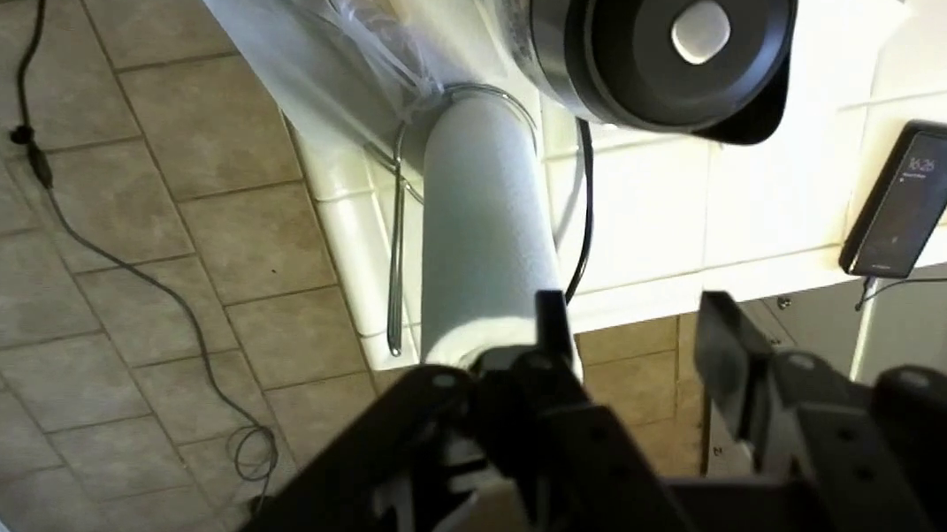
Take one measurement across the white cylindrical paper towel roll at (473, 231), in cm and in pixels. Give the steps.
True span ≈ 7.8 cm
Endpoints: (424, 231), (550, 231)
Apparent span = 550 - 424 = 126 px
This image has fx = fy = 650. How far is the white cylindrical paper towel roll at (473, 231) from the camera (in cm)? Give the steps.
Distance = focal length · true span / apparent span = 650 · 7.8 / 126 = 40.2 cm
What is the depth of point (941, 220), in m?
0.688
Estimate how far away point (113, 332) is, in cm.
164.6
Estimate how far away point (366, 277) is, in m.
0.609
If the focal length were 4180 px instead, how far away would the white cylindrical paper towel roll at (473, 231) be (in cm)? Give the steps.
Distance = focal length · true span / apparent span = 4180 · 7.8 / 126 = 258.8 cm
